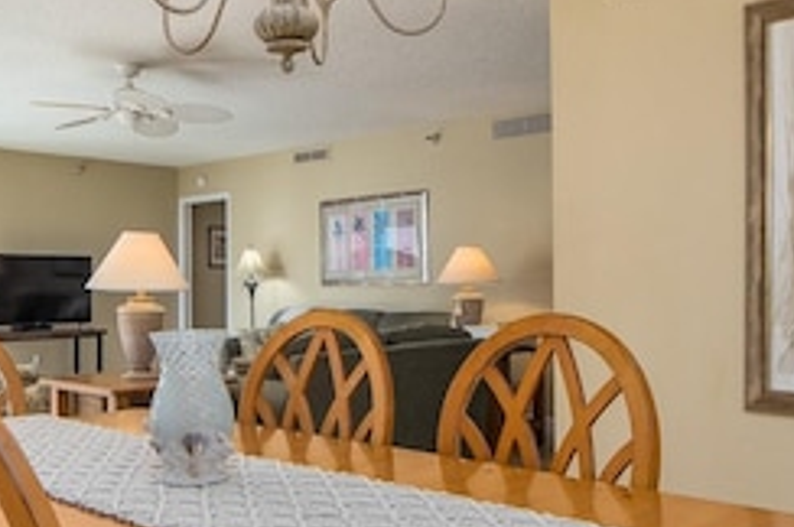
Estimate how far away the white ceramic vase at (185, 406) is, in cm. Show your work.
Edges: (191, 329), (190, 483)
Real size ~ 26.4 cm
Size in pixels = sqrt((191 - 190)**2 + (483 - 329)**2) = 154 px
Focal length ~ 900 px
Depth = focal length * real size / size in pixels = 900 * 26.4 / 154 = 154.3 cm
